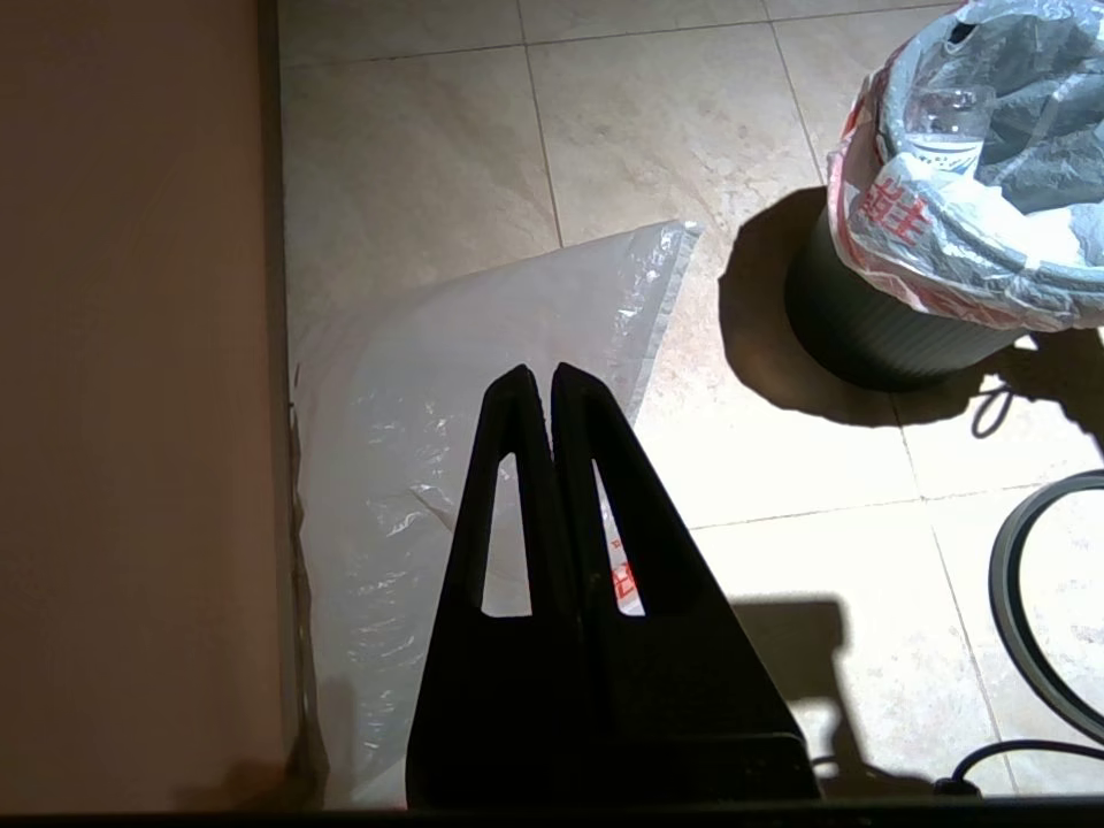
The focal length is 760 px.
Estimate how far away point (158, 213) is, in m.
0.438
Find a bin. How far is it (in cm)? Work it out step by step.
Location: (865, 335)
Opposite edges: (789, 267), (958, 372)
Span in pixels = √((958 - 789)² + (372 - 267)²) = 199 px
True span ≈ 18.5 cm
Distance = focal length · true span / span in pixels = 760 · 18.5 / 199 = 70.7 cm
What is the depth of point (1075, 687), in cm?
66.8
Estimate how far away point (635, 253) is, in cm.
50.7
